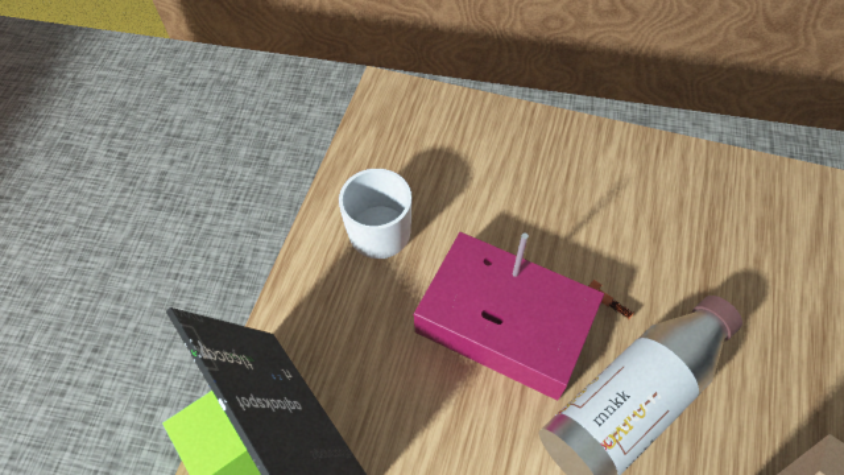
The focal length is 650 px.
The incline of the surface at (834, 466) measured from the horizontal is 20°.
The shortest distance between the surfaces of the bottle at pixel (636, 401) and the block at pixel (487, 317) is 8 mm.
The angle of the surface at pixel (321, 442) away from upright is 22°.
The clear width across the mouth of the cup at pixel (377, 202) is 48 mm.
